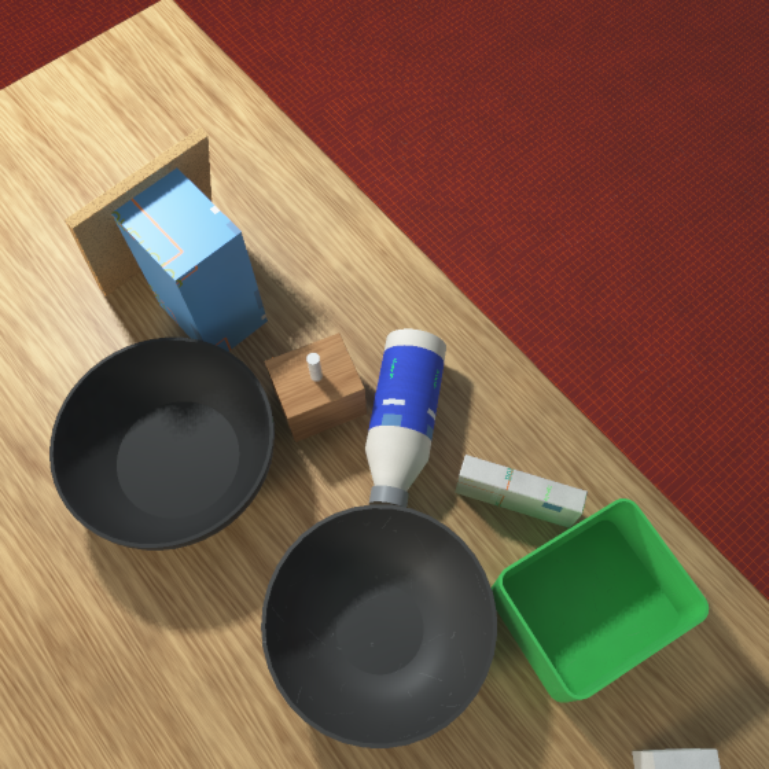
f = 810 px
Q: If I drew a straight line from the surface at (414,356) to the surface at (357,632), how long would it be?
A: ~22.1 centimetres
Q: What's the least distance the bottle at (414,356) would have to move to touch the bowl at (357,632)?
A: ~0.9 centimetres
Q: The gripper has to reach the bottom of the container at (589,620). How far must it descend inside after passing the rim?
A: ~5.8 centimetres
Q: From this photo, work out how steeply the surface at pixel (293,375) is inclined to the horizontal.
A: ~0°
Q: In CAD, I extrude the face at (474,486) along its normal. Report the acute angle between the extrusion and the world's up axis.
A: ~89°
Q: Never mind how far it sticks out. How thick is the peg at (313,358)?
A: ~1.0 centimetres
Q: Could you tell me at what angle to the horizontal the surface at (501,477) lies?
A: ~0°
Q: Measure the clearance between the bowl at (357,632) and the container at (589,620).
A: ~0.6 centimetres
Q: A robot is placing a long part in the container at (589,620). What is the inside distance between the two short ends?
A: ~11.7 centimetres
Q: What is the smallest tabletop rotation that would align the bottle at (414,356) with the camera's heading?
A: ~11°
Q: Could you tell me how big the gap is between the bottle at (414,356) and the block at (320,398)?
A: ~0.7 centimetres
